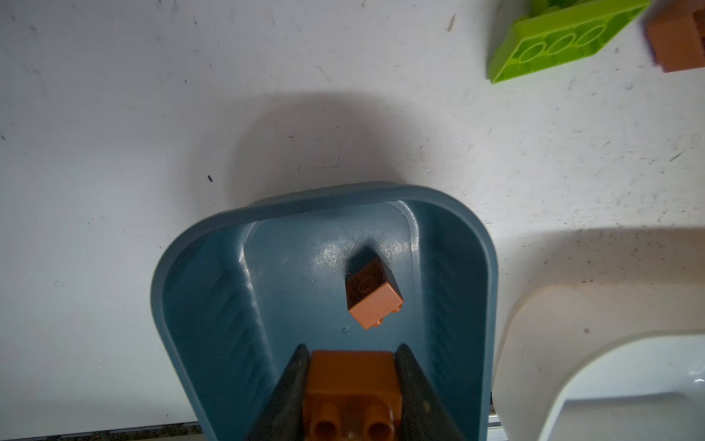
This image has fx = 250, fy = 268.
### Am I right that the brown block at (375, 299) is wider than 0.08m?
Nope

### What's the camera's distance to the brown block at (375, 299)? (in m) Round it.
0.15

